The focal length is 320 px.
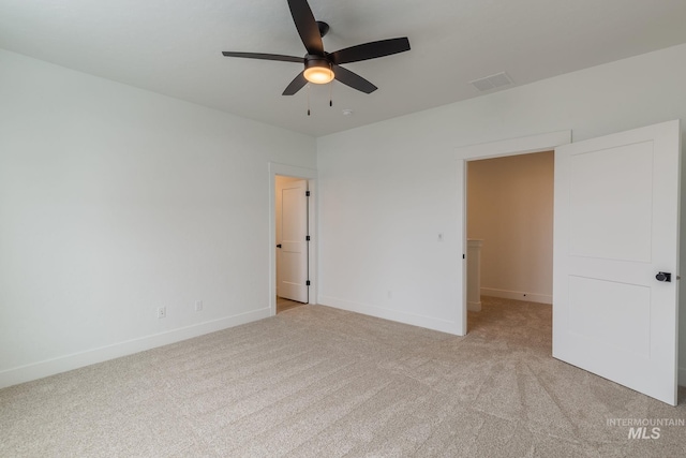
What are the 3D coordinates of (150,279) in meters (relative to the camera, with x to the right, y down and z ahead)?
(-2.12, 0.56, 3.48)

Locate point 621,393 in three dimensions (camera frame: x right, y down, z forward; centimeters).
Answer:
(217, 128, 246)

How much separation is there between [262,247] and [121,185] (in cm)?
184

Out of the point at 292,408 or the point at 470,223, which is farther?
the point at 470,223

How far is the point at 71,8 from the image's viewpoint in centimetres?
212

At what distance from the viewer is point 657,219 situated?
241cm

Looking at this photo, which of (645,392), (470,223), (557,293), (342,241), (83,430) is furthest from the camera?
(470,223)

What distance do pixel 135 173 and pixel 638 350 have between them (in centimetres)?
489

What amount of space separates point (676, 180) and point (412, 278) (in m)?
2.66

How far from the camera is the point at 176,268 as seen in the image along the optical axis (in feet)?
12.1

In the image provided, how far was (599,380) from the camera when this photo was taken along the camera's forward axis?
2664mm

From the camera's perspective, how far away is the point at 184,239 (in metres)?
3.75

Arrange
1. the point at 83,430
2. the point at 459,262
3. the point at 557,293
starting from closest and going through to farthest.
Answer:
1. the point at 83,430
2. the point at 557,293
3. the point at 459,262

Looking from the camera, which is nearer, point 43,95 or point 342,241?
point 43,95

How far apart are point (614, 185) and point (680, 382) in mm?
1737

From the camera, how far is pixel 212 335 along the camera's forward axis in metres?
3.86

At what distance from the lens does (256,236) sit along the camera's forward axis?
447 centimetres

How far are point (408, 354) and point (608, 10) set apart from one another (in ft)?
10.5

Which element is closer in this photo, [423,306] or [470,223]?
[423,306]

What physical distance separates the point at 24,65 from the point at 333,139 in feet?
11.7

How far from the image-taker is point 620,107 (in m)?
2.86

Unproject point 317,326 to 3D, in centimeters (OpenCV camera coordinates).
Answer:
(-33, 129, 416)

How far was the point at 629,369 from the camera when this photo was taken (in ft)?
8.33
